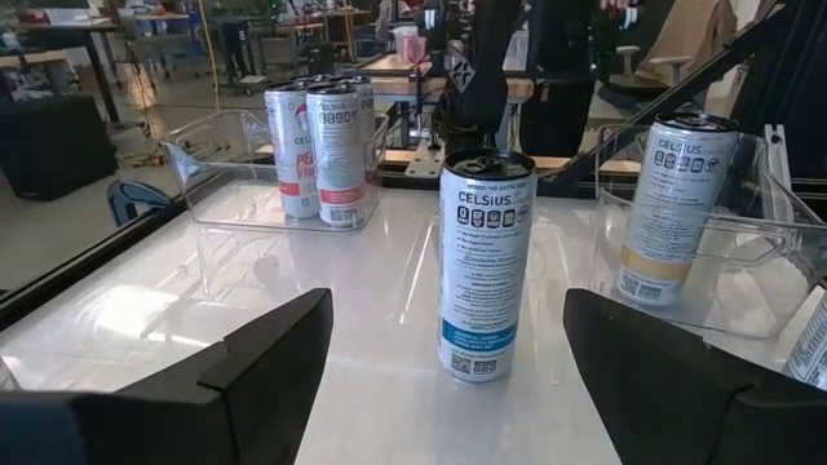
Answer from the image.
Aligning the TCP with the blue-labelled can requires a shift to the right.
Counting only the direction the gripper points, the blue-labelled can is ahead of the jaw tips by 13 centimetres.
